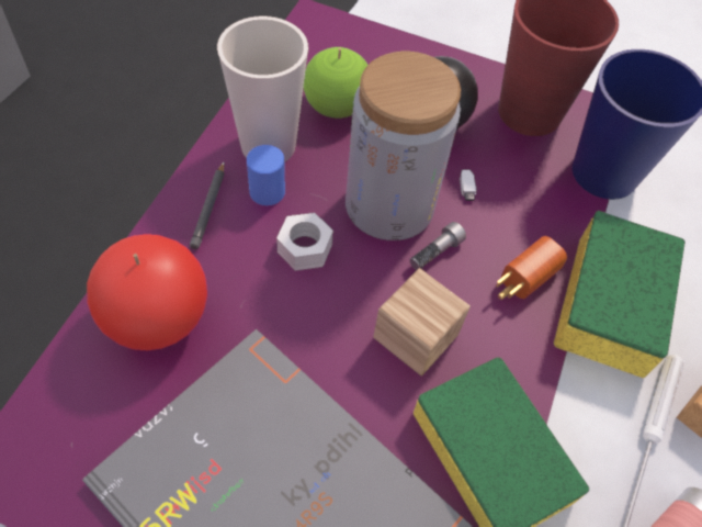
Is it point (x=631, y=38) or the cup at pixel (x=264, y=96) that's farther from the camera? point (x=631, y=38)
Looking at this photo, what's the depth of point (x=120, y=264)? around 48.1 cm
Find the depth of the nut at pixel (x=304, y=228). around 58.3 cm
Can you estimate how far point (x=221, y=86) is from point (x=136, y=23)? around 34.7 cm
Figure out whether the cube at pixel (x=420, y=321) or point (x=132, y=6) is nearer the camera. the cube at pixel (x=420, y=321)
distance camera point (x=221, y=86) around 192.1 cm
